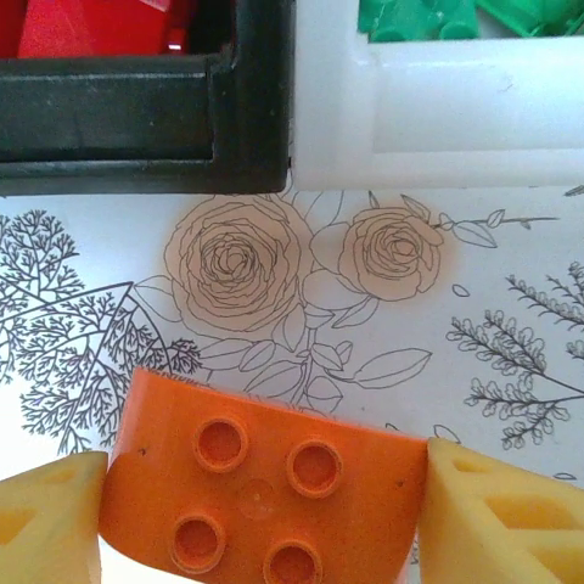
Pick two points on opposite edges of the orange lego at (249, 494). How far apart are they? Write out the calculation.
Actual size: about 5.5 cm
Endpoints: (112, 460), (414, 536)
Size in the image = sqrt((414 - 112)^2 + (536 - 460)^2) = 311 px
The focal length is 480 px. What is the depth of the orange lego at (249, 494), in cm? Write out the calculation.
Depth = focal length * actual size / size in the image = 480 * 5.5 / 311 = 8.5 cm
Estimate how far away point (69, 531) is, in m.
0.071
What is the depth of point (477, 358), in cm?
12.0
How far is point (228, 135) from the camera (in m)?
0.094
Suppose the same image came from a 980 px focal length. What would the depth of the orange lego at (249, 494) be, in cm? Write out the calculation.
Depth = focal length * actual size / size in the image = 980 * 5.5 / 311 = 17.3 cm
